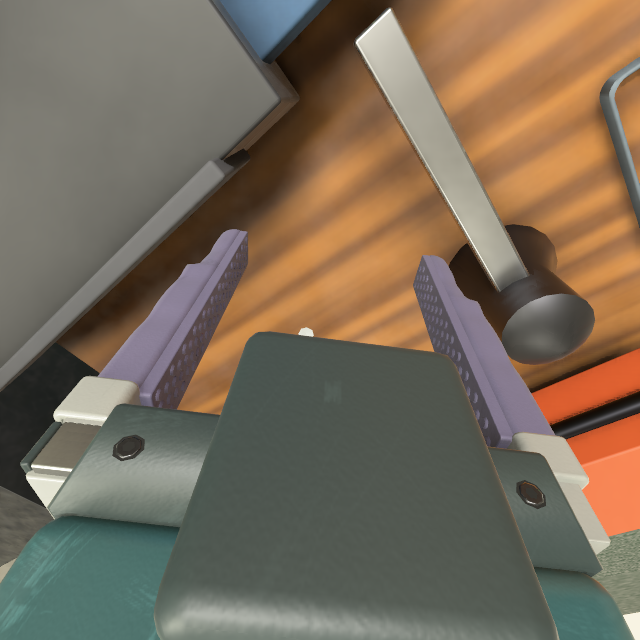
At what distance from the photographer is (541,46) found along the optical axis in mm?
210

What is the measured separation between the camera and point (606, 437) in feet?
0.88

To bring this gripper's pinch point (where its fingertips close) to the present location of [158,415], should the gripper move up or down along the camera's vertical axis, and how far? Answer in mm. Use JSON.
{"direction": "down", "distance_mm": 46}

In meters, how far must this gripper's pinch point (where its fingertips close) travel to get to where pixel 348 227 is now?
0.12

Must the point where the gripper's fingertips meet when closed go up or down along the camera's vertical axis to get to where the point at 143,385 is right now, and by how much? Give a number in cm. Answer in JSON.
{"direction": "down", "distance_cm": 4.4}

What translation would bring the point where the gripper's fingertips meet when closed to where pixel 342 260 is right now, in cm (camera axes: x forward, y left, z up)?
(12.4, -1.2, 2.1)

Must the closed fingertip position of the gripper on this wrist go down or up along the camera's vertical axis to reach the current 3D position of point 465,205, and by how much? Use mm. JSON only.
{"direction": "up", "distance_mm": 40}

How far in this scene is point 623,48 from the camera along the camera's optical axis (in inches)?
8.21

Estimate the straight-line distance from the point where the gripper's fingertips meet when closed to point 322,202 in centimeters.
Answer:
11.6

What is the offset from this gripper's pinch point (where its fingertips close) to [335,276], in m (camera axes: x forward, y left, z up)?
(0.133, -0.007, 0.008)

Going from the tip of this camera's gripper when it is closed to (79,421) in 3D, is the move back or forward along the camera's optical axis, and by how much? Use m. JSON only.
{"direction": "back", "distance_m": 0.097}

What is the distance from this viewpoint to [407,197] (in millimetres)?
261

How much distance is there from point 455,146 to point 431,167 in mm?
16

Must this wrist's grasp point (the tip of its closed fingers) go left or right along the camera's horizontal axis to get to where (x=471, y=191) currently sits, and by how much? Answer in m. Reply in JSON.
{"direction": "right", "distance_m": 0.083}

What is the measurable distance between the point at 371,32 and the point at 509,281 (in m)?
0.17

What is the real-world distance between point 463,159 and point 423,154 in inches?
0.90

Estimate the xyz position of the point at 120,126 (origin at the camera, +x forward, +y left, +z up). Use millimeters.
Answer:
(163, 93, 90)

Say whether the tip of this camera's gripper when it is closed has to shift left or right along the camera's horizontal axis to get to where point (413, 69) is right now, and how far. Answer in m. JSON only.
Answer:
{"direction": "right", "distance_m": 0.041}

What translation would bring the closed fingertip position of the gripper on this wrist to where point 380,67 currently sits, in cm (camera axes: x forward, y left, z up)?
(0.9, -2.4, 9.8)

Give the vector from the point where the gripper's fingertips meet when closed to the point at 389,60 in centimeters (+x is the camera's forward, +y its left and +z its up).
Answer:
(0.8, -2.8, 10.0)
